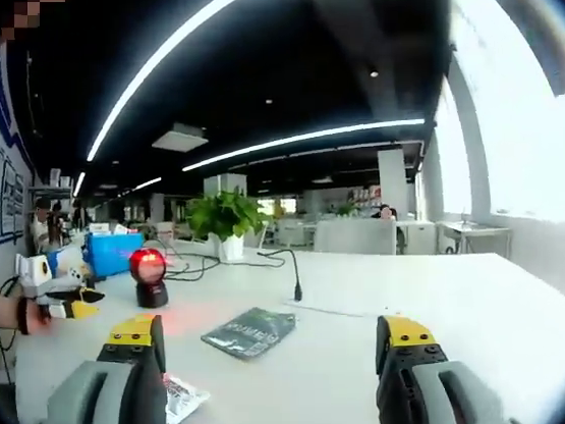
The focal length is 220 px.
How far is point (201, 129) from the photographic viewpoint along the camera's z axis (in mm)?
3813

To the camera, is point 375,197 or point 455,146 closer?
point 455,146

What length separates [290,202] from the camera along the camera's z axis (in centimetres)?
531.0

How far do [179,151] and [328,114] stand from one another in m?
3.263

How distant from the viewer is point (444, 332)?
0.239 meters

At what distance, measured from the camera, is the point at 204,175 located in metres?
5.214

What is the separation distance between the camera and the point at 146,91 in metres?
2.311

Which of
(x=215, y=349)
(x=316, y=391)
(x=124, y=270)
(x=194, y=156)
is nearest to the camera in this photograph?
(x=316, y=391)

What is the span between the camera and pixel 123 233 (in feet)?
2.105

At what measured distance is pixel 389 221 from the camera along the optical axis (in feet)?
3.235

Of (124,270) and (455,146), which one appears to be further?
(455,146)

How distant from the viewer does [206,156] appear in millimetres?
4848

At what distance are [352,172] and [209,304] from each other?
522.9cm

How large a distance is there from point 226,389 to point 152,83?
10.848ft

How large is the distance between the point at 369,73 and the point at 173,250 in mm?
2975

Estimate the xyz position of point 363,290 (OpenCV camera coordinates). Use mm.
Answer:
(208, 200, 497)

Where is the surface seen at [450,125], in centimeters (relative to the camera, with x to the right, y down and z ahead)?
(247.2, -127.5, 227.2)
